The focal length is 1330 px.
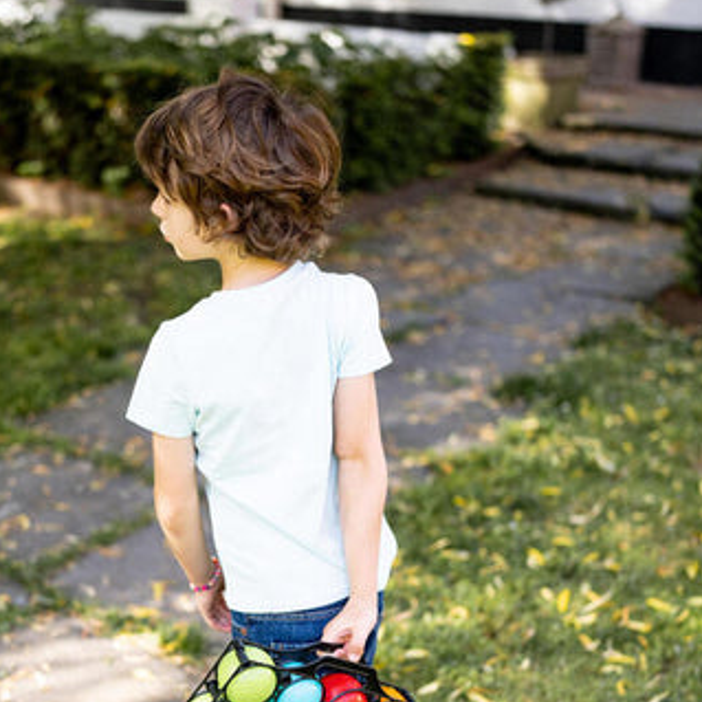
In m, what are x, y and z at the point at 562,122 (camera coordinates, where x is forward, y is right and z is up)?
(10.86, 1.66, 1.79)

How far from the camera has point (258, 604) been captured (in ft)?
6.60

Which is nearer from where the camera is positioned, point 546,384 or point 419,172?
point 546,384

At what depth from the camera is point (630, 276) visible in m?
7.36

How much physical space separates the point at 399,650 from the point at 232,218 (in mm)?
1877

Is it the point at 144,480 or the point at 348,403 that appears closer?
the point at 348,403

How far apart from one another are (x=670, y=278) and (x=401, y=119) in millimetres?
2429

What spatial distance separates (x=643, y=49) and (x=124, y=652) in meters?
10.4

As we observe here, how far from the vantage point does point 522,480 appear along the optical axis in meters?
4.61

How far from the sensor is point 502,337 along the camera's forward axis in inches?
249

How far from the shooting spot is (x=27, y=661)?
11.2ft

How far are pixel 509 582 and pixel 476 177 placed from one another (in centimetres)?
597

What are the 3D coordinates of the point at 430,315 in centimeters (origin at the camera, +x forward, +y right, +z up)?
(663, 39, 17)

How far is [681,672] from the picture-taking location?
3418mm

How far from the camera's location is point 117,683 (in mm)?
3341

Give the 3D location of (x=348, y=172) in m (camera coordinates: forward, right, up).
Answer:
(8.37, -0.02, 1.09)

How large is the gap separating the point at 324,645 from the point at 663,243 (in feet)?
21.1

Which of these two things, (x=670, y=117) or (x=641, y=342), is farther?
(x=670, y=117)

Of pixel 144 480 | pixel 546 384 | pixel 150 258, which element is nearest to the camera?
pixel 144 480

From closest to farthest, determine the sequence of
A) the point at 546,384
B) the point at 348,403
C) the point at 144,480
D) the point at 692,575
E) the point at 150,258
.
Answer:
the point at 348,403 < the point at 692,575 < the point at 144,480 < the point at 546,384 < the point at 150,258

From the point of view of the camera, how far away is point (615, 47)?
12.4 m

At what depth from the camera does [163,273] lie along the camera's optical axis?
7.06m

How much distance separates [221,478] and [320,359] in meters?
0.24
